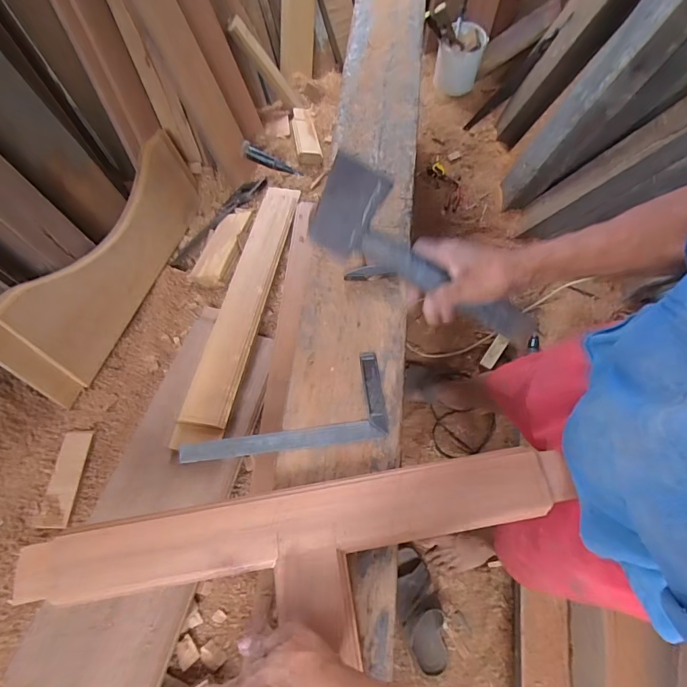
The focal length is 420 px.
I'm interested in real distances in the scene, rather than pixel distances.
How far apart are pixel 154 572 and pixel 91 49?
3.251ft

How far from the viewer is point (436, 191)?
163.1 centimetres

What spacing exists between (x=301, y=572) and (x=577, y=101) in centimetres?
149.1

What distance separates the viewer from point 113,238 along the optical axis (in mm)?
874

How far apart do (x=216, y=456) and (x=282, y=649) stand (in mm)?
265

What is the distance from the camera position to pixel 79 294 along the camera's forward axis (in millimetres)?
791

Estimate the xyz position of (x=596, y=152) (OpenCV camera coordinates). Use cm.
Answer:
(80.1, -60.4, 133.5)

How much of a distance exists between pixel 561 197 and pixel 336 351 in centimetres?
115.6

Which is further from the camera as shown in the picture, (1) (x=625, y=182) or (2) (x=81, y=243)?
(1) (x=625, y=182)

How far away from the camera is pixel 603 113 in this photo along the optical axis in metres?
1.243

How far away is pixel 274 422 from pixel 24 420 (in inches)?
16.56

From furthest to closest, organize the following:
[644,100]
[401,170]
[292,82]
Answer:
[292,82] → [644,100] → [401,170]

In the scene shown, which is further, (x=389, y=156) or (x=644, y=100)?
(x=644, y=100)

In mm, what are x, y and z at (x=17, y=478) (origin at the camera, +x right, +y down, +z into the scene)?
(-525, 217, 679)

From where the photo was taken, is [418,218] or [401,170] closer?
[401,170]

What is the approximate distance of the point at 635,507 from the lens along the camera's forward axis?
1.120ft

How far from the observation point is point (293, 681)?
1.310ft

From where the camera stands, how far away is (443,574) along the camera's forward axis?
1.132 m

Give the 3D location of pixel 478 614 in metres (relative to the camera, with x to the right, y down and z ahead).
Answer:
(0.348, 0.701, 1.090)

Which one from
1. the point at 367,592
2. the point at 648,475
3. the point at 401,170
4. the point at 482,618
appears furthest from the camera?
the point at 482,618

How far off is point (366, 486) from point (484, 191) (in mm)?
1484

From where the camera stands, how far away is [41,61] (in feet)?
2.705

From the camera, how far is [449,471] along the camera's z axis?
0.560 meters
